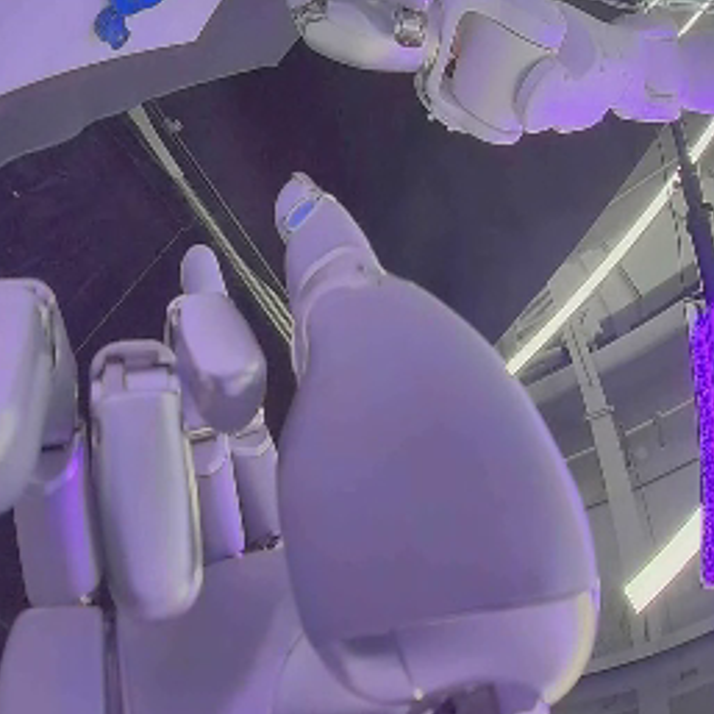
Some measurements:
point (54, 79) observed depth (inches): 7.1
depth at point (626, 512) (inches): 76.5
point (184, 201) depth estimate (inches): 31.4
depth reading for point (540, 173) (inches): 49.1
depth of point (98, 181) (inches): 24.8
closer to viewer point (259, 254) vs point (529, 254): point (259, 254)
direct distance point (54, 79)–point (626, 512) (inches): 108.1
